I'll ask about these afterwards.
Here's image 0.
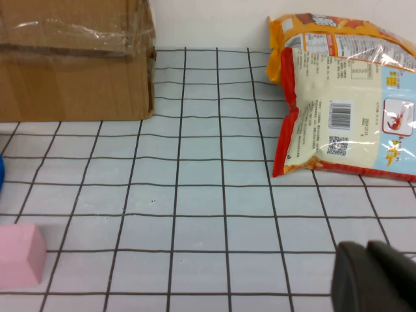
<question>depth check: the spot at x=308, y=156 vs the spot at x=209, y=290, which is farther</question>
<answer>The spot at x=308, y=156, it's more distant.</answer>
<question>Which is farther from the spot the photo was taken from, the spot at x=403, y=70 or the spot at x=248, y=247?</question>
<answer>The spot at x=403, y=70 lies farther out.</answer>
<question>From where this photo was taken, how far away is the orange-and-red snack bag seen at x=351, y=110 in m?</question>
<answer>I'd say 0.402 m.</answer>
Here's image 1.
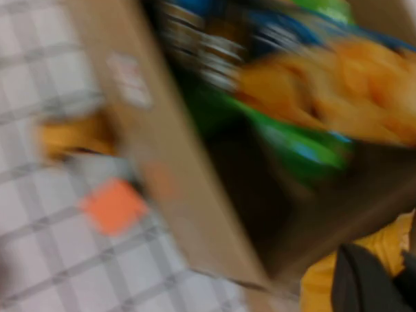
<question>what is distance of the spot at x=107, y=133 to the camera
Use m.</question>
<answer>Somewhere near 0.364 m.</answer>
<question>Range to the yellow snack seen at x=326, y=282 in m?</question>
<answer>Roughly 0.125 m from the viewpoint.</answer>
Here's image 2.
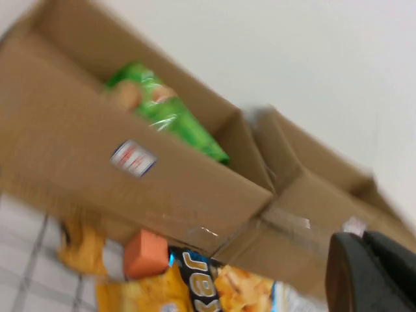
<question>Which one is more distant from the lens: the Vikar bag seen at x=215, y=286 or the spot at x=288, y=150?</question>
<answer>the spot at x=288, y=150</answer>
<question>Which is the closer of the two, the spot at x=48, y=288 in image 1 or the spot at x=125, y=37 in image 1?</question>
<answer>The spot at x=125, y=37 in image 1 is in front.</answer>
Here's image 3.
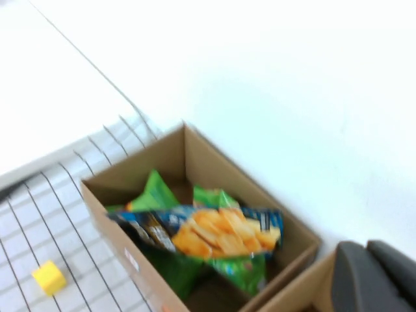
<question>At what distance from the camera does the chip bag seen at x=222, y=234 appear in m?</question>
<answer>Roughly 0.519 m from the viewpoint.</answer>
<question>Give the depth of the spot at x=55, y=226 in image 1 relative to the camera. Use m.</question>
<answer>The camera is 0.347 m from the spot at x=55, y=226 in image 1.</answer>
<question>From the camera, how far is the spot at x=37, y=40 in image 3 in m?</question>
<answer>1.071 m or so.</answer>
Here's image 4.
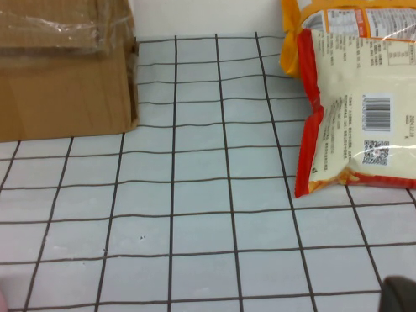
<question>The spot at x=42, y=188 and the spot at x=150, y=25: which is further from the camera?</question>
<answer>I think the spot at x=150, y=25.</answer>
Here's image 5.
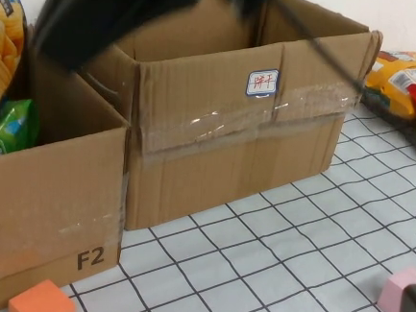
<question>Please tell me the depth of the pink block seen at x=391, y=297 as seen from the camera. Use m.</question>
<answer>I'd estimate 0.514 m.</answer>
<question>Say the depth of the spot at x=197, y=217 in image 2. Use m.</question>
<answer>Estimated at 0.441 m.</answer>
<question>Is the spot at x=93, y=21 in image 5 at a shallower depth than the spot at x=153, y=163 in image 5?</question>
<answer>Yes</answer>
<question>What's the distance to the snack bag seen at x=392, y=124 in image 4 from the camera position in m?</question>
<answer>Somewhere near 0.400 m.</answer>
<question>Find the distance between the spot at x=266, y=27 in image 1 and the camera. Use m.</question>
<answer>0.223 m or so.</answer>
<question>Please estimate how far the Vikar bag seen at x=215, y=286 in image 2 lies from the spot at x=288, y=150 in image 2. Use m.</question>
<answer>Estimated: 0.193 m.</answer>
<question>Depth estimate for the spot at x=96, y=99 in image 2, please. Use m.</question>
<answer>Estimated at 0.342 m.</answer>
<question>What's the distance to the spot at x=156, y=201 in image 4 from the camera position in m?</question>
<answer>The spot at x=156, y=201 in image 4 sits about 0.423 m away.</answer>
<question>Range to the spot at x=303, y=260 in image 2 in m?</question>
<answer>Estimated at 0.555 m.</answer>
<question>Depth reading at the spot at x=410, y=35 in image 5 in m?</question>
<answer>About 0.957 m.</answer>
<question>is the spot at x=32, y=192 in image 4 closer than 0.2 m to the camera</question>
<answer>No</answer>
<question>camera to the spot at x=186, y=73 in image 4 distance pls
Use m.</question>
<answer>0.570 m from the camera.</answer>
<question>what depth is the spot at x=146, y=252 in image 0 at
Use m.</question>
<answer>Roughly 0.351 m.</answer>
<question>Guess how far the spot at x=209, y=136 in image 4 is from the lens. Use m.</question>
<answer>Roughly 0.487 m from the viewpoint.</answer>
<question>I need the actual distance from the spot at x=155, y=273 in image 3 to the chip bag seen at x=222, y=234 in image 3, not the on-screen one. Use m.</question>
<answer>They're about 0.100 m apart.</answer>
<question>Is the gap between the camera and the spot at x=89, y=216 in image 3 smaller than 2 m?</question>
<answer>Yes</answer>
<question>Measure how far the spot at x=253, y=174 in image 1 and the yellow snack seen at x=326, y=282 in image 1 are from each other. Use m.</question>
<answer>~0.287 m</answer>
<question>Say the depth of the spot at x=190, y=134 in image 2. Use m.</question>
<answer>It's 0.503 m away.</answer>
